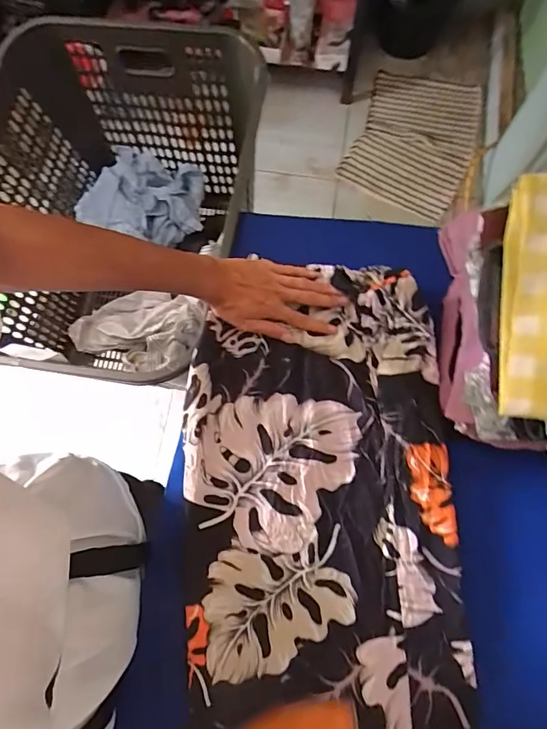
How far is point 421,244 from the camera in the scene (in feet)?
1.965

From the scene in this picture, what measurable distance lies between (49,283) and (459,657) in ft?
1.780

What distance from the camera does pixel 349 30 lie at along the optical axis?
1.397 m

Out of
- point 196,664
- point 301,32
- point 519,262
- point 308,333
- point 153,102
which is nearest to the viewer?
point 519,262

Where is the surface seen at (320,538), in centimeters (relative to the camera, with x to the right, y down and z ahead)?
(5.3, 19.4, 49.4)

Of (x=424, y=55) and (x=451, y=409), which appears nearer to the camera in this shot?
(x=451, y=409)

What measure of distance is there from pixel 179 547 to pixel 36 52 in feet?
2.739

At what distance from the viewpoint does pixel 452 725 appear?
447mm

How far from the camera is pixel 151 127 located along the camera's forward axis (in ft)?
2.770

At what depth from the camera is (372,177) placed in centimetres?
150.5

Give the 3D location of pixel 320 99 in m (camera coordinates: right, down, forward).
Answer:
(0.171, -0.954, 1.591)

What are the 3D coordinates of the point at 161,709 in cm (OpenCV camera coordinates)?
(-11.4, 35.0, 44.8)

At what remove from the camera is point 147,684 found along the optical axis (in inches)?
17.78

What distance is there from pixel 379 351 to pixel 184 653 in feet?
1.307

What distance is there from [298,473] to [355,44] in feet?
4.905

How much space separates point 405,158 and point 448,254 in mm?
1105

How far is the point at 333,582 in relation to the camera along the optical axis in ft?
1.590

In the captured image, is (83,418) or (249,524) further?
(83,418)

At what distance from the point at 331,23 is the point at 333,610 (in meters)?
1.655

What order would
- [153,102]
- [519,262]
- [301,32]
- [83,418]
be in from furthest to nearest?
[301,32] > [83,418] > [153,102] > [519,262]

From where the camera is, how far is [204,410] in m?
0.517

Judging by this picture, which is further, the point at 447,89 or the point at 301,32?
the point at 447,89

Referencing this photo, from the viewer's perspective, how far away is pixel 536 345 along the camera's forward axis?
38.4 centimetres
